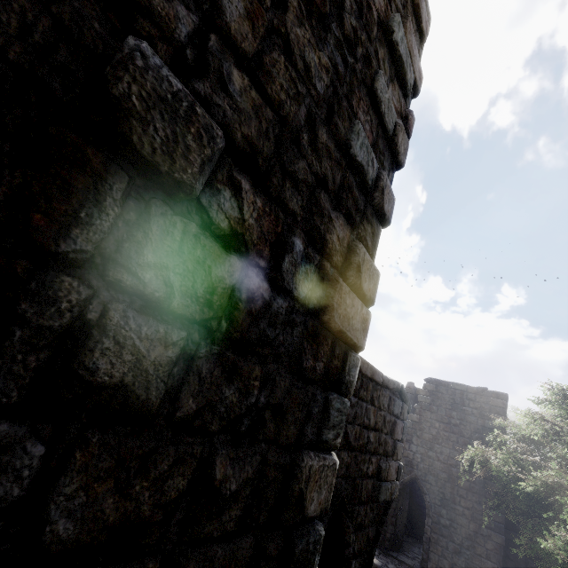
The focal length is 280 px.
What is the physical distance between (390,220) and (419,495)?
2477 cm

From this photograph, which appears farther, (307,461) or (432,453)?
(432,453)

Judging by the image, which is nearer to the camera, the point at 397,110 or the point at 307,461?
the point at 307,461

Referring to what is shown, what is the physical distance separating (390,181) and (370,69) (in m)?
1.01

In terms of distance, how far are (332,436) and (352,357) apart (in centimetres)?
59

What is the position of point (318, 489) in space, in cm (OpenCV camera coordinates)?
(22, 135, 187)

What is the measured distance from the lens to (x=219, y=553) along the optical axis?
1335 millimetres

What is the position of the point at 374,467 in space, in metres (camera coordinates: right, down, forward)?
(1.77, 3.60, 5.57)

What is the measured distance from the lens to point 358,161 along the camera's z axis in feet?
7.55

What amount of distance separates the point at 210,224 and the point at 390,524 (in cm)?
2099

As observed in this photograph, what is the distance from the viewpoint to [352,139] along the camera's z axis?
2232 mm

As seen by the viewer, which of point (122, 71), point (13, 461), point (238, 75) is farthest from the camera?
point (238, 75)

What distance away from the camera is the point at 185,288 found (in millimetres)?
1188

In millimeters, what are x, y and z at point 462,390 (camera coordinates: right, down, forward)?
(10764, 6437, 17094)

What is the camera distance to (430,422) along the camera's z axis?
1716 cm

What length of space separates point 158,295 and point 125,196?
1.22ft

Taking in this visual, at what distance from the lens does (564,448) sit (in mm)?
9930

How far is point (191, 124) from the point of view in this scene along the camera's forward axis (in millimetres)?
1104

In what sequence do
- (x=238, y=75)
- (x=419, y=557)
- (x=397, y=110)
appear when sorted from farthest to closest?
(x=419, y=557) > (x=397, y=110) > (x=238, y=75)

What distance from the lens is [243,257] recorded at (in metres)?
1.43

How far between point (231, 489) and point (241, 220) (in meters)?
1.32

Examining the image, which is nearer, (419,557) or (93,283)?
(93,283)

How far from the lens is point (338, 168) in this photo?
7.06 ft
